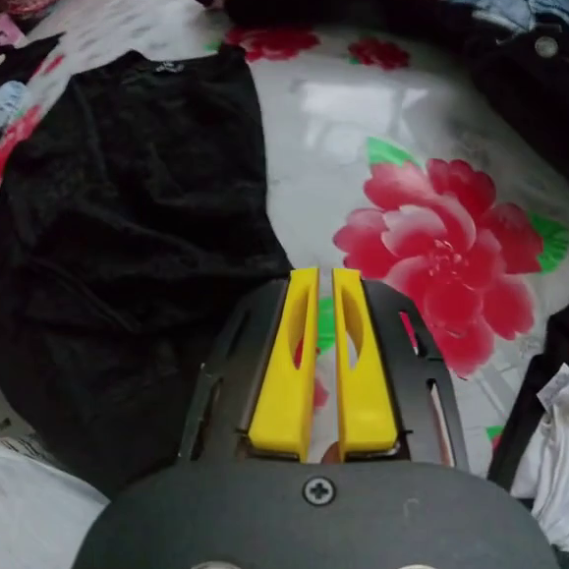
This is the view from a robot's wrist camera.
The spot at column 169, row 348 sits 0.26 m from the camera.
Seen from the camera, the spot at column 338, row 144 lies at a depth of 0.28 m.
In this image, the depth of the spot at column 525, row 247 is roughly 0.23 m.
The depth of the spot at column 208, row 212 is 0.28 m.
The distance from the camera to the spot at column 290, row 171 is 0.28 m.
